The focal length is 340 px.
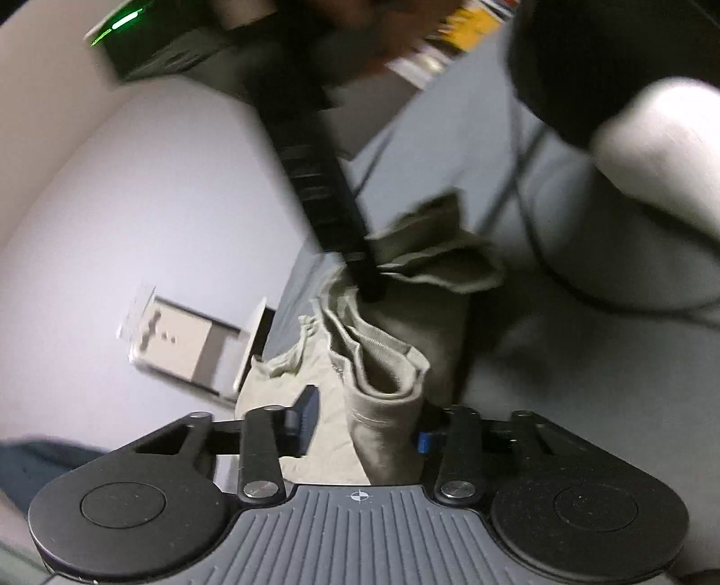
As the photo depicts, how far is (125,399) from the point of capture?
1.331m

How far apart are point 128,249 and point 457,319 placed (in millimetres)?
1954

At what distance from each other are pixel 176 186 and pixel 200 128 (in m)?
0.626

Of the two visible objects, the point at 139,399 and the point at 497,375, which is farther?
the point at 139,399

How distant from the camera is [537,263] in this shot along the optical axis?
165 mm

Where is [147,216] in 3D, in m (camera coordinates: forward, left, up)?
(1.658, 1.261, 0.578)

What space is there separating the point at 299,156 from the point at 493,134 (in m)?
0.234

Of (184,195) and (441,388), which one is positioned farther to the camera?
(184,195)

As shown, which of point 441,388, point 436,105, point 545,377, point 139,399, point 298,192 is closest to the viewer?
point 298,192

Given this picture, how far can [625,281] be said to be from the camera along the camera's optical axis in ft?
0.371

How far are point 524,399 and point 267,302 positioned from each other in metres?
1.884

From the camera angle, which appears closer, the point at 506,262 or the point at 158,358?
the point at 506,262

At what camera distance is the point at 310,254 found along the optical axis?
2.042ft

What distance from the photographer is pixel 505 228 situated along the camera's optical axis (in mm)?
198

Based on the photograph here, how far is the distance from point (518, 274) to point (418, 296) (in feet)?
0.199

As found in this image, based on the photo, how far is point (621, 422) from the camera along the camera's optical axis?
0.309 feet

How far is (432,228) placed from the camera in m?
0.165

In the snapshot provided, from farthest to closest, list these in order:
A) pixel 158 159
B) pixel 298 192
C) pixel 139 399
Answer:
pixel 158 159
pixel 139 399
pixel 298 192

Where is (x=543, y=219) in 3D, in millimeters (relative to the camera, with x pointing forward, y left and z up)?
(171, -108, 55)

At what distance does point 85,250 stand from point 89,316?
392mm

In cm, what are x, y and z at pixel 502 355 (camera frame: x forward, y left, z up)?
(16.4, -7.5, -2.2)

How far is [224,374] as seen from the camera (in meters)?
1.597

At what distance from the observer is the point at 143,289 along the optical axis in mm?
1543
